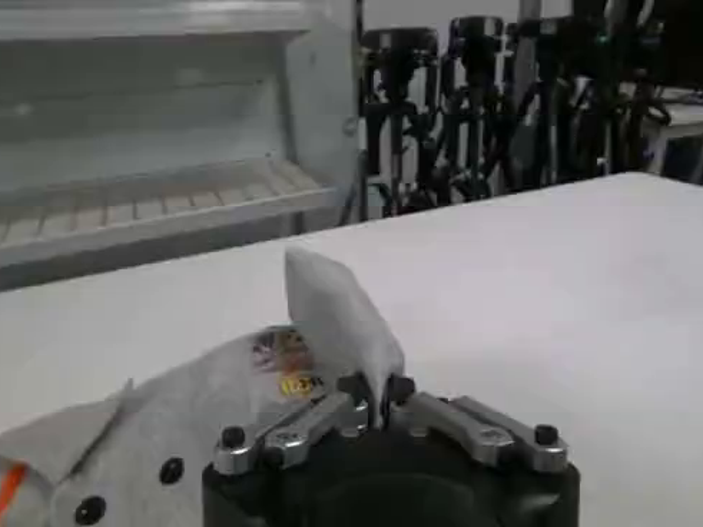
1. is pixel column 299, row 43 further away than 50 cm from cam
a. No b. Yes
b. Yes
2. Given pixel column 169, row 90 and pixel column 68, row 212, return the one farther from the camera.
a. pixel column 68, row 212 b. pixel column 169, row 90
b. pixel column 169, row 90
3. Pixel column 695, row 176 to pixel column 689, row 257, how far?
a. 333.6 cm b. 218.5 cm c. 509.4 cm d. 143.1 cm
b. 218.5 cm
